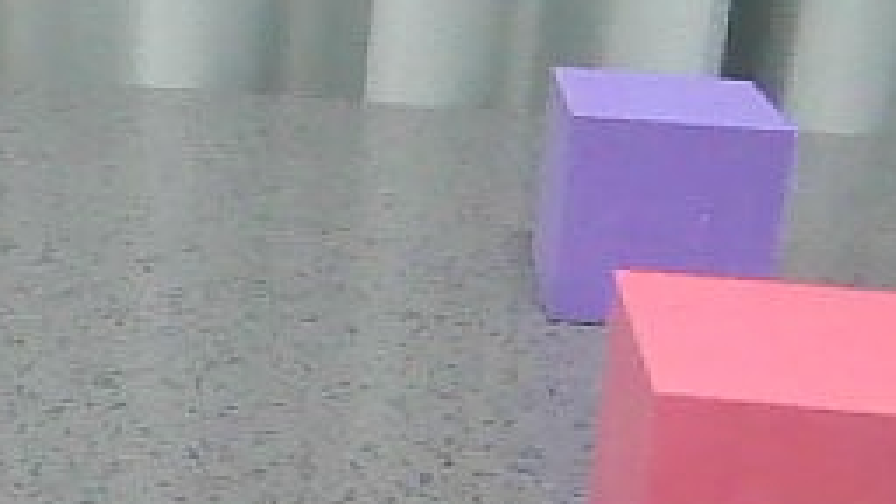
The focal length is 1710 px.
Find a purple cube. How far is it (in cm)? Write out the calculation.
Pixel: (666, 166)
Edge pixels: (542, 191), (783, 208)
Span in the image = sqrt((783 - 542)^2 + (208 - 191)^2) = 242 px
Actual span: about 6.5 cm
Distance = focal length * actual span / span in the image = 1710 * 6.5 / 242 = 45.9 cm
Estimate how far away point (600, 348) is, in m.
0.460
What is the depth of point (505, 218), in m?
0.568
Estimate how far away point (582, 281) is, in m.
0.477
